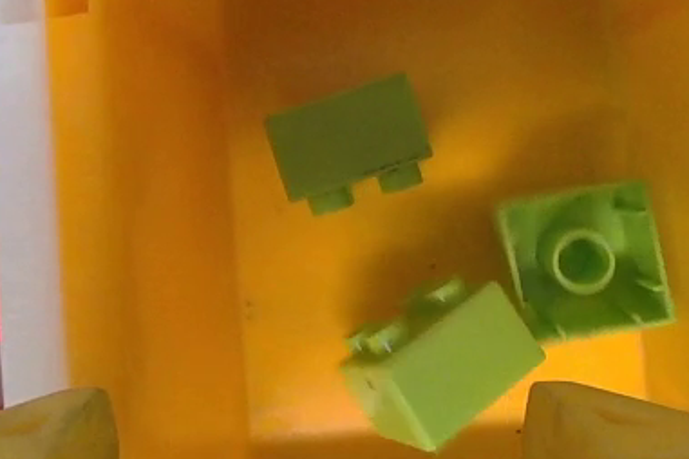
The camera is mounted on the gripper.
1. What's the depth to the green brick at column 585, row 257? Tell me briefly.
Maybe 0.151 metres.
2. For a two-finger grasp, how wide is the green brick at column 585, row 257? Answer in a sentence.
I'd say 0.031 metres.
